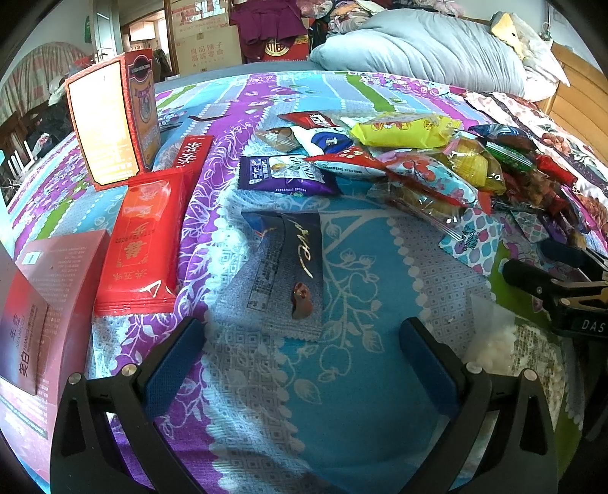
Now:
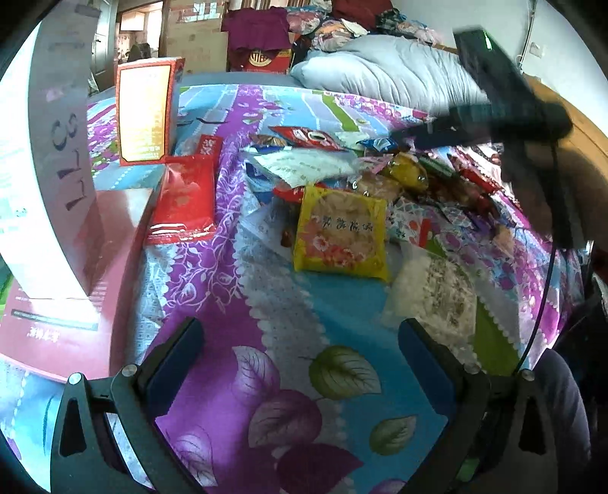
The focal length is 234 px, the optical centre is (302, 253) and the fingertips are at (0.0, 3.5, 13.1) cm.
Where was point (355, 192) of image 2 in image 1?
[403, 202]
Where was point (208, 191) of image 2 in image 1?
[167, 231]
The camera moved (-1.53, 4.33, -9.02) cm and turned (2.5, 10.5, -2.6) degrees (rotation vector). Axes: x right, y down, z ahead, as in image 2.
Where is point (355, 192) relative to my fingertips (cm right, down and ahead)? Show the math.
In image 1: (403, 202)
Lens distortion: small
With the camera's turn undone = (403, 202) rotated by (-2.5, -10.5, 2.6) degrees = (357, 219)
Shift in y = 219 - 192 = 27 px
Pixels from centre = 219 - 253 = -34 px
Depth = (focal length · move down - pixels from centre · move ahead) / shift = (234 · 4.33 - (-34) · (-9.02)) / 27 = (1013.22 - 306.68) / 27 = 706.54 / 27 = 26.2 cm
Right of the camera ≈ 6.1 cm
Down from the camera ≈ -7.2 cm
From the fingertips = (right, down, depth) - fingertips = (6.1, -7.2, 26.2) - (0.0, 3.5, 13.1) = (6.1, -10.7, 13.1) cm
If I closed now, would that point be between the fingertips? no
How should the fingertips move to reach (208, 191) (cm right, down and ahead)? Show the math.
In image 1: (167, 231)
Lens distortion: large, but it has little effect on this depth
With the camera's turn undone = (167, 231) rotated by (-2.5, -10.5, 2.6) degrees = (104, 231)
Shift in x = 104 - 208 = -104 px
Pixels from centre = 104 - 302 = -198 px
Depth = (focal length · move right - pixels from centre · move ahead) / shift = (234 · (-1.53) - (-198) · (-9.02)) / (-104) = (-358.02 - 1785.96) / (-104) = -2143.98 / (-104) = 20.6 cm
Right of the camera ≈ -9.1 cm
Down from the camera ≈ -6.0 cm
From the fingertips = (right, down, depth) - fingertips = (-9.1, -6.0, 20.6) - (0.0, 3.5, 13.1) = (-9.1, -9.5, 7.5) cm
If I closed now, would that point be between the fingertips? no
